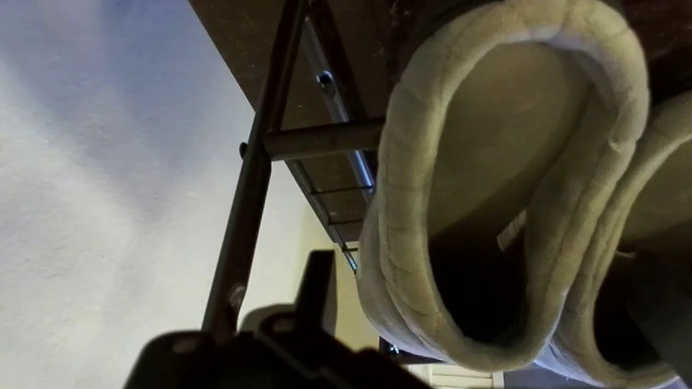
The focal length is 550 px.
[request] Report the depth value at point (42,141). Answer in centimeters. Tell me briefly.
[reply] It's about 57.8 cm away.
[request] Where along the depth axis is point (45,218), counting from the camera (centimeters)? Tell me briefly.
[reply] Somewhere near 57.1 cm.
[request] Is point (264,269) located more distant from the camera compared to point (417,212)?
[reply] Yes.
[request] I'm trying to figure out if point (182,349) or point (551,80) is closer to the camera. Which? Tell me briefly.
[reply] That's point (182,349).
